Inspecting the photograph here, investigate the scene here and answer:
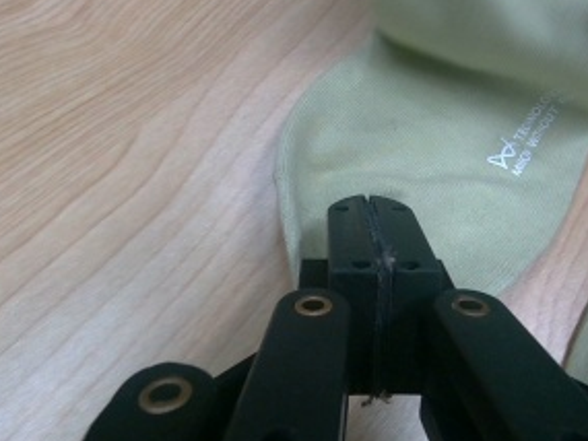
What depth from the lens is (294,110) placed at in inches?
4.72

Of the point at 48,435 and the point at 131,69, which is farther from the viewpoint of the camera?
the point at 131,69

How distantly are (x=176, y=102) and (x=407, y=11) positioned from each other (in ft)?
0.240

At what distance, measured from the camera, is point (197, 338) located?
0.104 meters

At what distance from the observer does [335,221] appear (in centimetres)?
9.2

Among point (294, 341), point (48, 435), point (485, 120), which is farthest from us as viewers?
point (485, 120)

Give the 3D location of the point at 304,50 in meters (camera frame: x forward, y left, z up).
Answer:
(0.145, -0.004, 0.055)

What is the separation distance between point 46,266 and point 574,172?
5.50 inches

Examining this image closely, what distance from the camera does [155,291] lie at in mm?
108

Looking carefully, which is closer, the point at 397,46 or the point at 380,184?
the point at 380,184

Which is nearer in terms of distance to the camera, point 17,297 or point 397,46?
point 17,297

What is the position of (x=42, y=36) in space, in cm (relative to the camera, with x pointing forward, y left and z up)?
(14.3, 7.8, 5.7)

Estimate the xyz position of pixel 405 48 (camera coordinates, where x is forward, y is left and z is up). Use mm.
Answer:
(133, -34, 52)

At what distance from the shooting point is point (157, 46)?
0.143 metres

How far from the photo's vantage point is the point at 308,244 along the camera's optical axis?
4.05 inches

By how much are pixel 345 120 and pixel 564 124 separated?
64 mm

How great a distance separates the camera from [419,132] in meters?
0.118

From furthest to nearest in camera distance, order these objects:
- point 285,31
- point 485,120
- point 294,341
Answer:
1. point 285,31
2. point 485,120
3. point 294,341

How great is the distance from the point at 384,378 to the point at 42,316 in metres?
0.078

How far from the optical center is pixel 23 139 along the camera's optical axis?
12.6 cm

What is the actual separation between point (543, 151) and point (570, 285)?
0.036 metres

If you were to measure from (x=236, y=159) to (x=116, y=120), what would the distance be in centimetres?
3.6

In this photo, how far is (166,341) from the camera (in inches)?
4.07
